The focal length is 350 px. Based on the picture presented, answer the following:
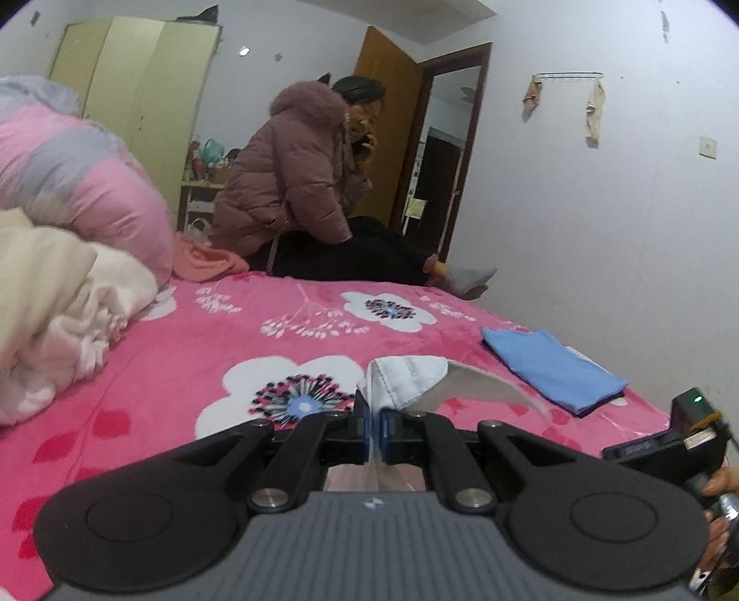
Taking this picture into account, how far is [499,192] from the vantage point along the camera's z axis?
70.08 inches

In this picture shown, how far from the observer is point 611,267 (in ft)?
4.04

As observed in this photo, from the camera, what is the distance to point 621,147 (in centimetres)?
110.8

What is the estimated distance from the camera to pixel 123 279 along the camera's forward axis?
0.43 m

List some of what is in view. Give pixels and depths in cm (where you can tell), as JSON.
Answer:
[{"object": "white shirt", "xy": [407, 377]}, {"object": "pink quilt", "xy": [69, 176]}, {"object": "bed", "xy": [193, 352], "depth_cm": 45.3}, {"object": "door", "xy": [393, 134], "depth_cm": 239.2}]

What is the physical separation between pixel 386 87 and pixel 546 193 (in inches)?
56.42

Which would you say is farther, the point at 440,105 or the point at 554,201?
the point at 440,105

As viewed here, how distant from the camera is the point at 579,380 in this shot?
58.1 centimetres

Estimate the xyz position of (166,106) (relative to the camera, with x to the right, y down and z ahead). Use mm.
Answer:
(-1156, -1191, 1421)

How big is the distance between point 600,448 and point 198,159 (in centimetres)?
223.7

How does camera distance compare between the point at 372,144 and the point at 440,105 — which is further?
the point at 440,105

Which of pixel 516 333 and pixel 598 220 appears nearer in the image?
pixel 516 333

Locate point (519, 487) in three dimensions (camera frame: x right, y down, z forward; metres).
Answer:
(0.032, 0.037, 0.063)

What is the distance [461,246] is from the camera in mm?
2056

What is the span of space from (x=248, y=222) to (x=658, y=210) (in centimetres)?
153.5

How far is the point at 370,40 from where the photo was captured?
179.3 cm

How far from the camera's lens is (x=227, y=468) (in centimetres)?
6.7

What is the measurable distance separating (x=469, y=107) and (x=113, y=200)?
2.49m
